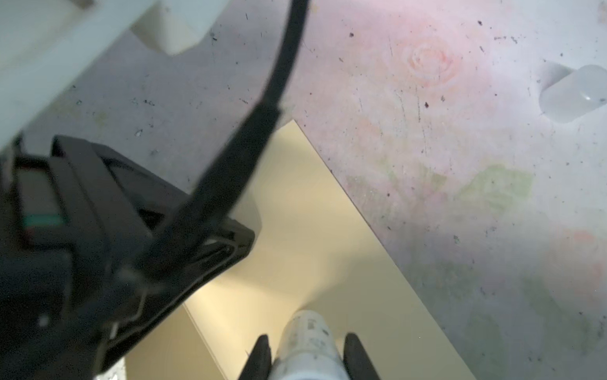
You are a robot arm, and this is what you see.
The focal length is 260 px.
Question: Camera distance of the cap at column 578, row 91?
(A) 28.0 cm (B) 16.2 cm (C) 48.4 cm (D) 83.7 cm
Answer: (B) 16.2 cm

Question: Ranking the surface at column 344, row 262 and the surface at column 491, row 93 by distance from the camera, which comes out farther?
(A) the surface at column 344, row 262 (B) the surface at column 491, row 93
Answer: (B) the surface at column 491, row 93

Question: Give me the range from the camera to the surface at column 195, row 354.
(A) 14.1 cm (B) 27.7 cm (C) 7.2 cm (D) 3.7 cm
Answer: (A) 14.1 cm

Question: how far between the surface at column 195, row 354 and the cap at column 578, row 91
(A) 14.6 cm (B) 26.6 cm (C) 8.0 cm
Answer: (B) 26.6 cm

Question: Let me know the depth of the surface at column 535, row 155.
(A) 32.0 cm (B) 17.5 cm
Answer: (B) 17.5 cm

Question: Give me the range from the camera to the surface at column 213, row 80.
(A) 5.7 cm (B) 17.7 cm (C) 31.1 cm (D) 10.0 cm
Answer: (B) 17.7 cm

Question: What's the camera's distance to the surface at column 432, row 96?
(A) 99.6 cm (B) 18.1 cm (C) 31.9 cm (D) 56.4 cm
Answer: (B) 18.1 cm

